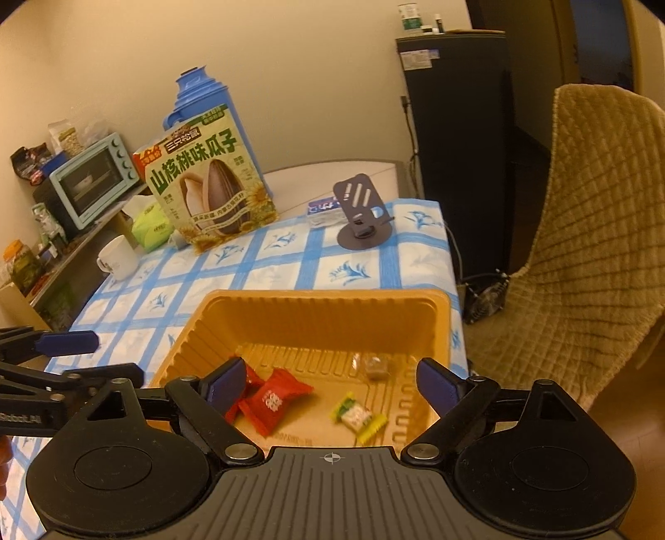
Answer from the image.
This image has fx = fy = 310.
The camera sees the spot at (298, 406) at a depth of 29.2 cm.
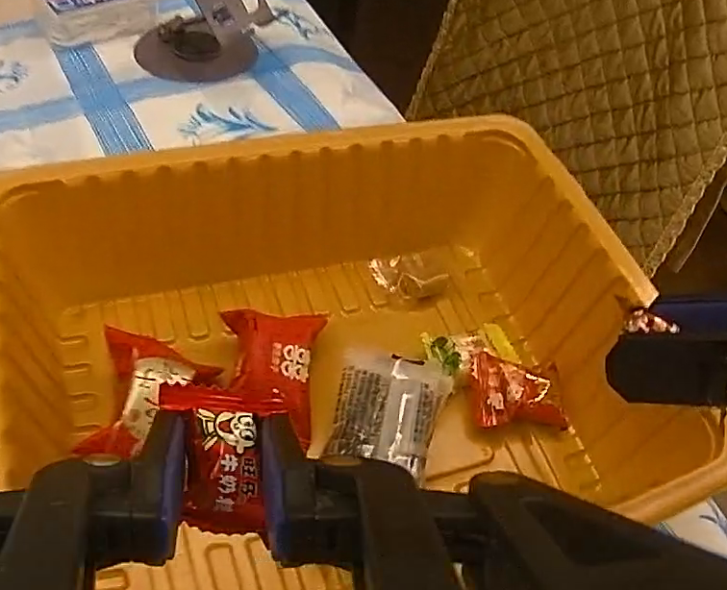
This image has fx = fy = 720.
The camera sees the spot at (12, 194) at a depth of 27.2 cm.
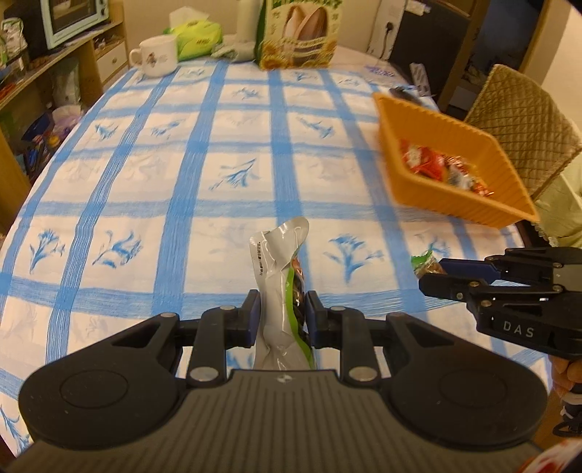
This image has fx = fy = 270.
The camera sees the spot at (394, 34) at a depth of 77.5 cm.
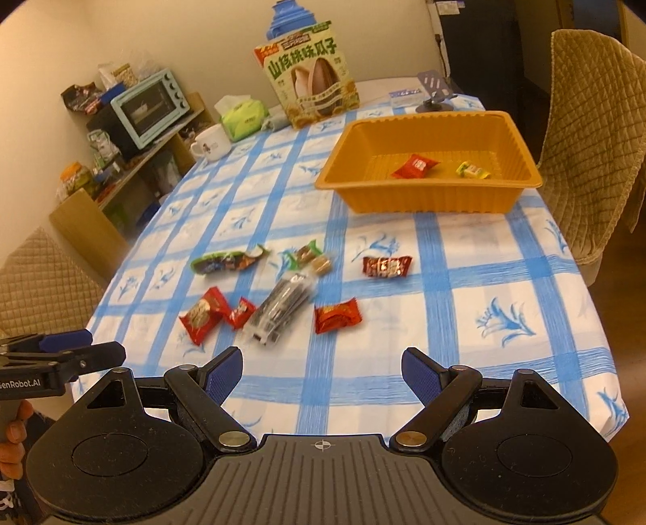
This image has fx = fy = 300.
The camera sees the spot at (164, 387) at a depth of 7.9 cm.
